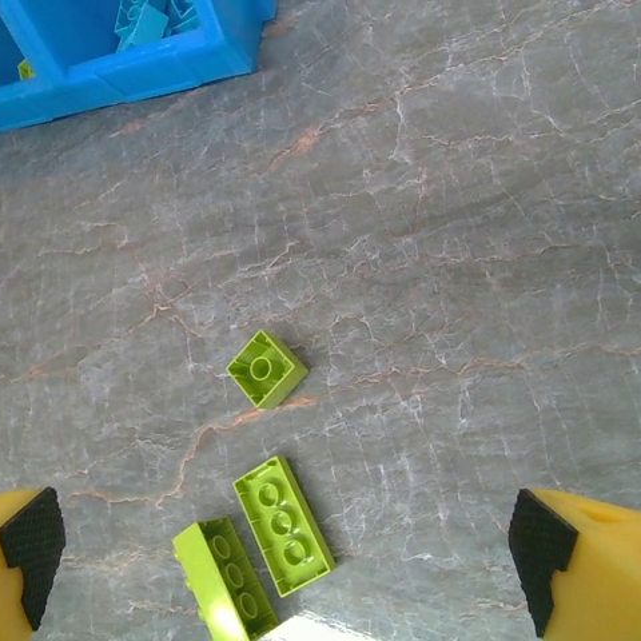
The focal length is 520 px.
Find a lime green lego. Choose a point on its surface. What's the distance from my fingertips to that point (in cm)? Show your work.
Where the fingertips would meet: at (285, 512), depth ~ 9.3 cm
Lime green lego: at (287, 534), depth ~ 27.1 cm
Ahead = object depth - fingertip depth = 27.1 - 9.3 = 17.8 cm
Right of the fingertips ~ 0.2 cm
Down from the fingertips ~ 7.9 cm
Total distance = sqrt(ahead**2 + right**2 + down**2) = sqrt(17.8**2 + 0.2**2 + 7.9**2) = 19.5 cm
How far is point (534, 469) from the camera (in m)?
0.24
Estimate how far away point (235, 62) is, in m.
0.34
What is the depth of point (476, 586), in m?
0.24
